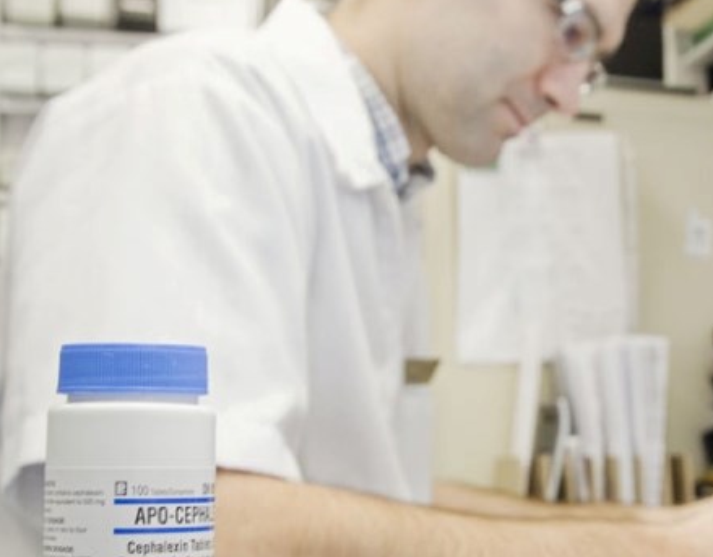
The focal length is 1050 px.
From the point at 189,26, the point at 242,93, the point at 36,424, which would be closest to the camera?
the point at 36,424

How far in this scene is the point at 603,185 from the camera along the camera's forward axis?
1.49 m

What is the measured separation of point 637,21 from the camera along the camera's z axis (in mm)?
1434

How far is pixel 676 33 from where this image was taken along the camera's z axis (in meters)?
1.58

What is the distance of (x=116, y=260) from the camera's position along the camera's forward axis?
0.65 m

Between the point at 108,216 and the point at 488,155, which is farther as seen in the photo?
the point at 488,155

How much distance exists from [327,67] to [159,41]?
146mm

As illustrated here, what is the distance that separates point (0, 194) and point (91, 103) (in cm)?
227

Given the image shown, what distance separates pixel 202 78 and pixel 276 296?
17 cm

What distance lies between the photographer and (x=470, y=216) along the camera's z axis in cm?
148

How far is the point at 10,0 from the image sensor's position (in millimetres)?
2921

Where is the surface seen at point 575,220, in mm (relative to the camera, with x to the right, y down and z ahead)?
(312, -83, 1488)

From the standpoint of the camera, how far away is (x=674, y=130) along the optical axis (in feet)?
4.99

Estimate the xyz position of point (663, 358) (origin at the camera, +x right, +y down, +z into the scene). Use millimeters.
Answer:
(402, 104, 1352)

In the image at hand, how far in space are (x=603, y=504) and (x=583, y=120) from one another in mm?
598

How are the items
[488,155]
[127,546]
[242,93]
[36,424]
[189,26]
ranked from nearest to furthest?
1. [127,546]
2. [36,424]
3. [242,93]
4. [488,155]
5. [189,26]

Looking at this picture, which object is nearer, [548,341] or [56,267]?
[56,267]

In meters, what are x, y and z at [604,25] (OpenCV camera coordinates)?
(0.25, -0.25, 1.06)

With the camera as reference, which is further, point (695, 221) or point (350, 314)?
point (695, 221)

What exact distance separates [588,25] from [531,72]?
76mm

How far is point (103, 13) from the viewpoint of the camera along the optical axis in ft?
9.51

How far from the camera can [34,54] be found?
2877mm

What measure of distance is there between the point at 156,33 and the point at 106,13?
14 centimetres
